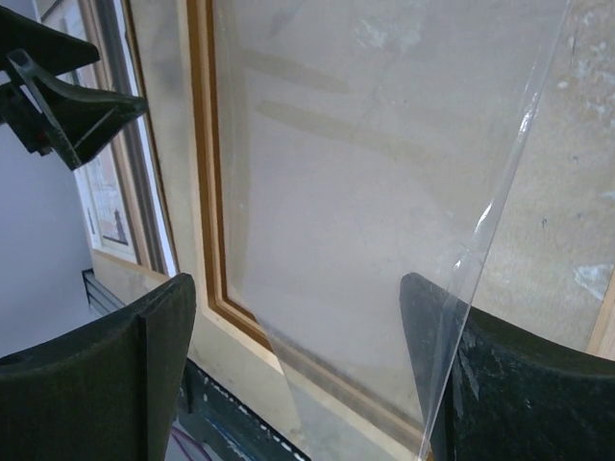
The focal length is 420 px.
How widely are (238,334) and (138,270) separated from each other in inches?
10.08

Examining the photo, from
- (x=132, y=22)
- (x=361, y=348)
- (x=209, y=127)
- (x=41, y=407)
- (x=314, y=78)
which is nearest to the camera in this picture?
(x=41, y=407)

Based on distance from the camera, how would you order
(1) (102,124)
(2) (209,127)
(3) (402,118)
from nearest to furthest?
(3) (402,118) → (1) (102,124) → (2) (209,127)

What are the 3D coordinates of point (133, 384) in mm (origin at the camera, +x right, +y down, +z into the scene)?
(-39, 34, 92)

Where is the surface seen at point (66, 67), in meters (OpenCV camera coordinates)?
(-0.217, -0.147, 0.373)

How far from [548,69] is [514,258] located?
0.087 meters

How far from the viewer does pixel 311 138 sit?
285 millimetres

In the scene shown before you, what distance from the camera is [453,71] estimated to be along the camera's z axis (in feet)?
0.677

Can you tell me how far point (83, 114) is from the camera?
31.3 cm

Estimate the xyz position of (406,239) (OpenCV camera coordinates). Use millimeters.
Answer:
(59, 6, 250)

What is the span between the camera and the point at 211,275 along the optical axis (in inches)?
16.23

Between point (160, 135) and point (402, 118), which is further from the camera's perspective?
point (160, 135)

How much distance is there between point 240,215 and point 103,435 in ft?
0.977

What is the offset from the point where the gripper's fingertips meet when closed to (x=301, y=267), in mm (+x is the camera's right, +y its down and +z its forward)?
(-2, 11, 179)

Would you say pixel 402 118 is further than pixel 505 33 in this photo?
Yes

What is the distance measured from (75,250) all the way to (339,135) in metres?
0.683

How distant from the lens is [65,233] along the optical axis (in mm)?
746

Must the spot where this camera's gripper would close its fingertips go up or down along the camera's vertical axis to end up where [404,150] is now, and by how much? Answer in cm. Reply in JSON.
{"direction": "up", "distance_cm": 6.3}

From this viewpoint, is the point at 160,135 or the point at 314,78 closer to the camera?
the point at 314,78

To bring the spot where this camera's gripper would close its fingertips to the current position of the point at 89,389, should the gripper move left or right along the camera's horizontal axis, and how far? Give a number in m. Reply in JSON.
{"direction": "left", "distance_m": 0.035}

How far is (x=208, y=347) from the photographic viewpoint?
1.593 feet

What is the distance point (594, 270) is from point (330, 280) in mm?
168

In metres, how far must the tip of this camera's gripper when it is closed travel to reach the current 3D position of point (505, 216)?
0.117

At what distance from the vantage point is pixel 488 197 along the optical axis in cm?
20.8

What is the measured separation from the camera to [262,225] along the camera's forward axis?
349mm

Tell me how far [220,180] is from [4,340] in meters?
0.621

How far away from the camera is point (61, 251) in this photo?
75.0 cm
